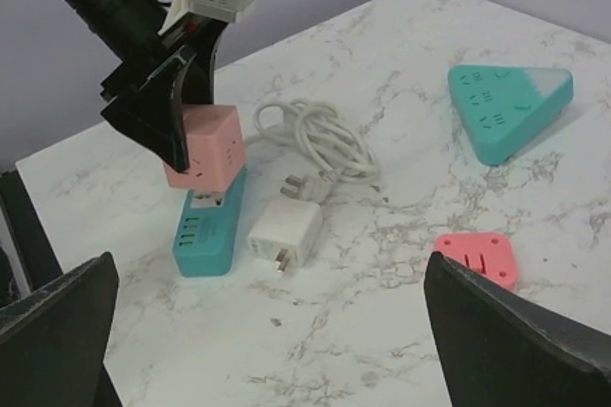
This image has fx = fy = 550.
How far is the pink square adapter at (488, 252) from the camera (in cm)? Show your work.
True span ≈ 6.0 cm
Edges: (452, 233), (517, 268)
Span in the image = √((517 − 452)² + (268 − 233)²) = 74 px
Distance = focal length × true span ÷ span in the image = 550 × 6.0 ÷ 74 = 44.6 cm
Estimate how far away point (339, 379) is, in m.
0.421
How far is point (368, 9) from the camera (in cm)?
86.8
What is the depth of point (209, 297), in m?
0.499
